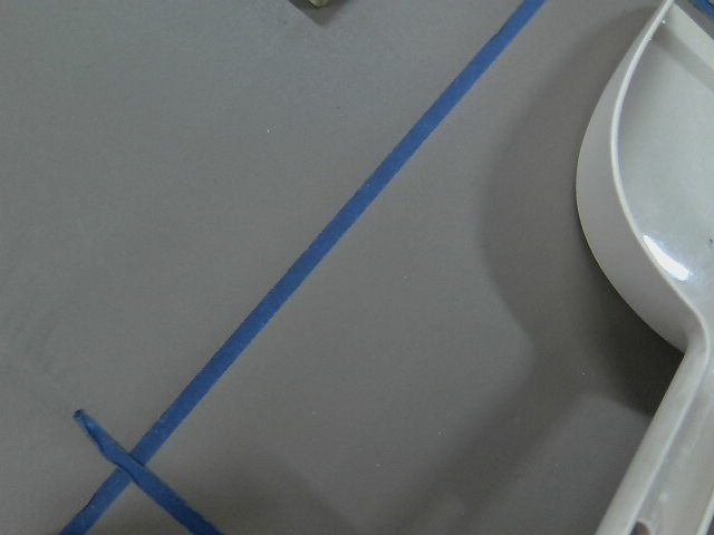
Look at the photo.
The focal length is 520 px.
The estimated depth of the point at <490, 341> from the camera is 270 mm.
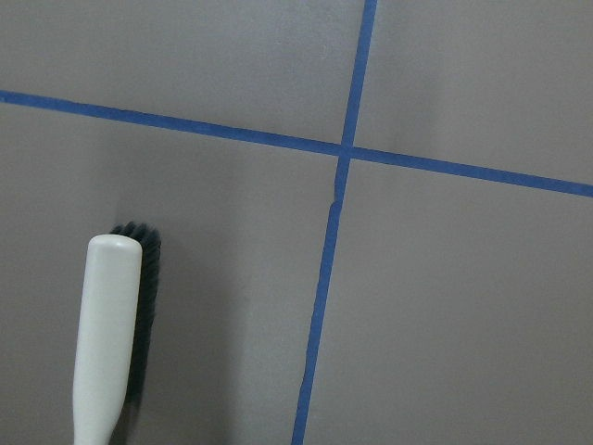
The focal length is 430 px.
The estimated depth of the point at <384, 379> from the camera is 372 mm.
